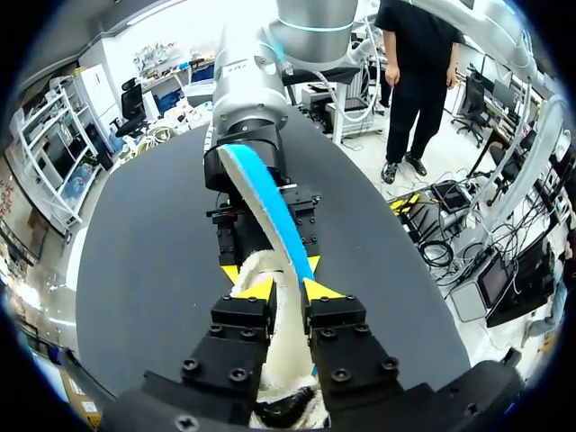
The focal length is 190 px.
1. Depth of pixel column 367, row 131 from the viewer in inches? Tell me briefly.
Looks like 65.2 in.
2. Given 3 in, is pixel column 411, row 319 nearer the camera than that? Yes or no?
No
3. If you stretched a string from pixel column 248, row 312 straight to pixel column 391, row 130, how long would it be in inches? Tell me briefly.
My estimate is 56.7 in.
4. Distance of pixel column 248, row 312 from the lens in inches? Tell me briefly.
The depth is 3.1 in.
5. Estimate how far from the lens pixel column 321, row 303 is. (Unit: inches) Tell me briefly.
Pixel column 321, row 303 sits about 3.4 in away.
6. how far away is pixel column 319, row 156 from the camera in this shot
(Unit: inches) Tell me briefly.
Depth: 13.8 in.
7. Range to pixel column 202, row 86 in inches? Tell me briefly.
About 42.2 in from the camera.
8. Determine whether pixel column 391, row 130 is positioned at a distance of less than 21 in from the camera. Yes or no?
No
